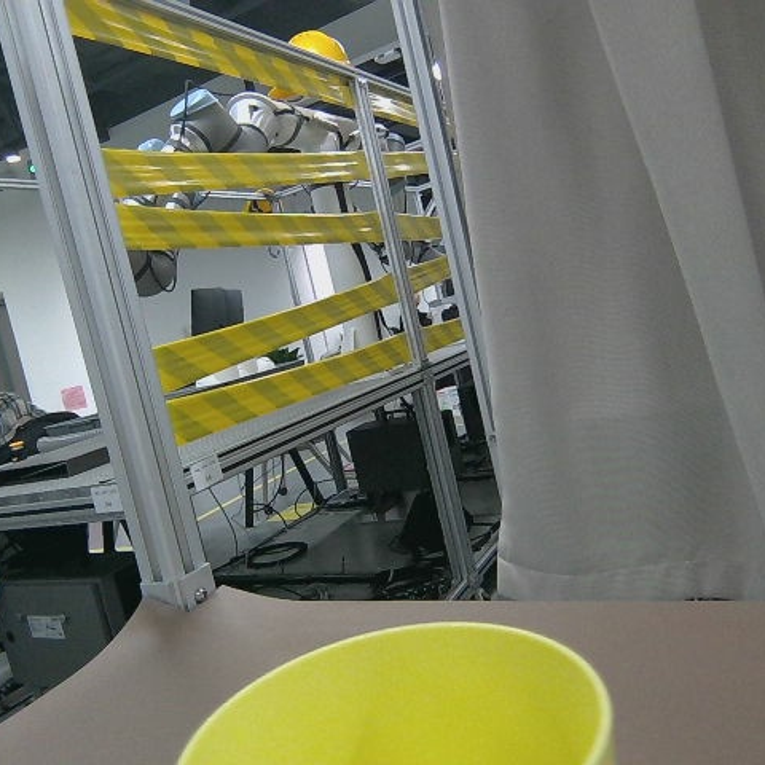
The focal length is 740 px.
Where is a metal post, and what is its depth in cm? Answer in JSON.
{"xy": [32, 27], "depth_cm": 43.3}
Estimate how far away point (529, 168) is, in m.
0.90
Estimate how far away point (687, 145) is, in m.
0.77
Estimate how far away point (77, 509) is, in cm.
147.4
